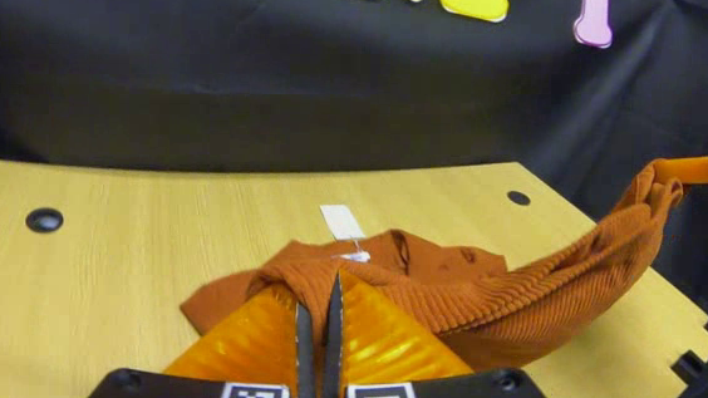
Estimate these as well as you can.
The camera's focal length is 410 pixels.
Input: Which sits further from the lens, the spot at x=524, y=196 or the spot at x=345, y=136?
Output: the spot at x=524, y=196
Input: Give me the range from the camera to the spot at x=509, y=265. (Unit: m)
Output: about 0.608 m
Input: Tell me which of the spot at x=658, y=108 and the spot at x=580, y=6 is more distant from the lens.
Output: the spot at x=658, y=108
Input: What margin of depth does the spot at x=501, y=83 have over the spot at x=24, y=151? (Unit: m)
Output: about 0.216 m
